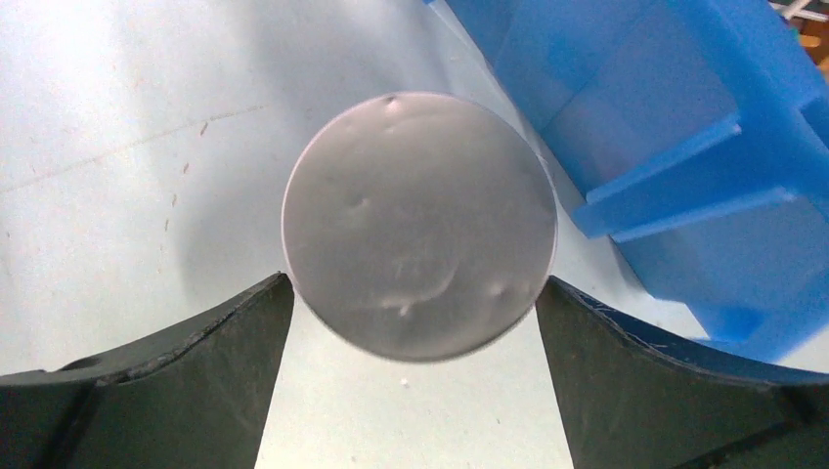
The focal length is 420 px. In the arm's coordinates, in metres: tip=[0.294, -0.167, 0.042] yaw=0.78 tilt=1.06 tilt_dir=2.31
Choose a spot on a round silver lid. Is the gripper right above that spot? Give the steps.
Round silver lid: pixel (420, 215)
Spot straight below the gripper: (410, 285)
Gap right in the image ≈ 0.001 m
Gap up in the image ≈ 0.018 m
Image right, in the arm's axes = (cos(yaw), sin(yaw)) = (cos(0.78), sin(0.78)) = (0.711, 0.703)
Image up, in the arm's axes = (-sin(yaw), cos(yaw)) = (-0.703, 0.711)
Move = gap right * image right + gap up * image up = 0.001 * (0.711, 0.703) + 0.018 * (-0.703, 0.711) = (-0.012, 0.014) m
Goal = tip + move = (0.294, -0.167) + (-0.012, 0.014) = (0.282, -0.153) m
Distance to move = sqrt((-0.012)^2 + 0.014^2) = 0.018 m
Lined up (within 0.02 m)? 0.018 < 0.02, so yes
